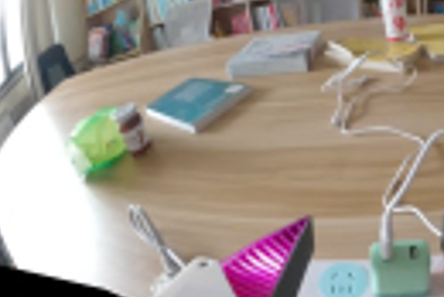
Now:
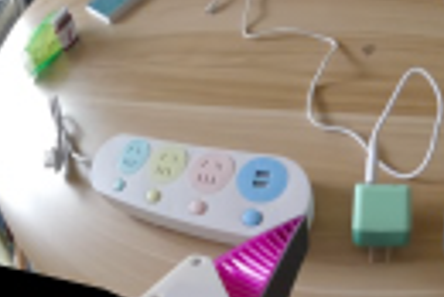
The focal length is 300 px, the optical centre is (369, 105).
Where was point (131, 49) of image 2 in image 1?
[249, 163]
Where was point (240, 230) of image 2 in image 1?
out of view
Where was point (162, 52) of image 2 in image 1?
[300, 167]
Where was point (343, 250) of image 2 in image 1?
out of view
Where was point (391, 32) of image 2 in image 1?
out of view
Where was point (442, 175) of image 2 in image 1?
out of view
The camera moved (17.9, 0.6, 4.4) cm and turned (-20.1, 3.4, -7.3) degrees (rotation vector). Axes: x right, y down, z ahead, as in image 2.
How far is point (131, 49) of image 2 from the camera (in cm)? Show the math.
Match in image 1: (249, 163)
Lens distortion: too large to triangulate
Estimated depth ~ 35.5 cm
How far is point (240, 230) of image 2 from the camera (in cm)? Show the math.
Match in image 1: out of view, so can't triangulate
Estimated depth ~ 18.4 cm
